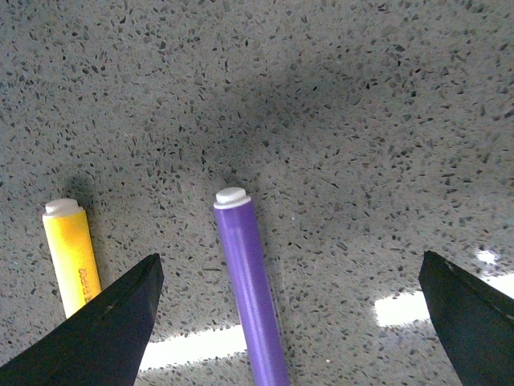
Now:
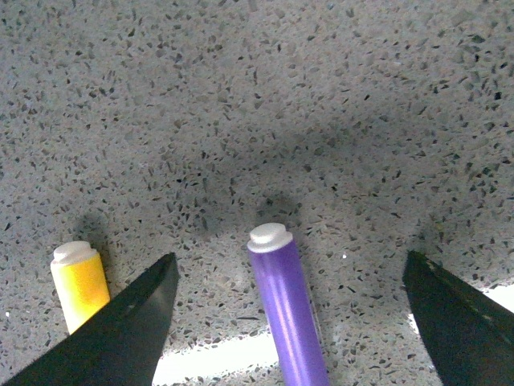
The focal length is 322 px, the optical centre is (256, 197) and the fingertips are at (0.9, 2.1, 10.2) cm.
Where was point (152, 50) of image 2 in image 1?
[140, 36]
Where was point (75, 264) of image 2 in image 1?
[63, 217]
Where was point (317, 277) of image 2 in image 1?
[271, 235]
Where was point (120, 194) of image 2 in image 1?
[106, 159]
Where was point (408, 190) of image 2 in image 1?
[344, 166]
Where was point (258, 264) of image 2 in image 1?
[223, 221]
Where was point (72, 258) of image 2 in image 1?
[61, 212]
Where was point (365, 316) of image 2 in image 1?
[308, 268]
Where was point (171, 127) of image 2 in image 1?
[154, 103]
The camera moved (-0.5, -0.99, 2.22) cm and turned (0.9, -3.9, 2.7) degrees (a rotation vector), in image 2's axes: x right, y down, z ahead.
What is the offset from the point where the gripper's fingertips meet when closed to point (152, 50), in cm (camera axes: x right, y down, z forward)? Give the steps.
Match in image 1: (140, 36)
Lens distortion: small
Without the rotation = (140, 36) rotated by (-0.9, 3.9, -2.7) degrees = (158, 51)
Shift in x = 158 - 152 = 6 px, too small to triangulate
Depth ≈ 10.3 cm
Right of the camera = (x - centre x) · depth / focal length = (152 - 256) · 10.3 / 322 = -3.3 cm
Down from the camera = (y - centre y) · depth / focal length = (50 - 197) · 10.3 / 322 = -4.7 cm
Offset = (right, down, depth) - fingertips = (-3.3, -4.7, 10.3) - (0.9, 2.1, 10.2) = (-4.2, -6.8, 0.1) cm
Between the fingers? no
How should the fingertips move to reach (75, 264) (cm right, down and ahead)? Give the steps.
Match in image 1: (63, 217)
Lens distortion: small
Without the rotation = (63, 217) rotated by (-0.9, 3.9, -2.7) degrees = (93, 229)
Shift in y = 229 - 264 = -35 px
Pixels from centre = 229 - 197 = 32 px
Depth = (focal length · move down - pixels from centre · move ahead) / shift = (322 · (-0.99) - 32 · 2.22) / (-35) = (-318.78 - 71.04) / (-35) = -389.82 / (-35) = 11.1 cm
Right of the camera ≈ -6.4 cm
Down from the camera ≈ 2.3 cm
Offset = (right, down, depth) - fingertips = (-6.4, 2.3, 11.1) - (0.9, 2.1, 10.2) = (-7.3, 0.2, 0.9) cm
Between the fingers? no
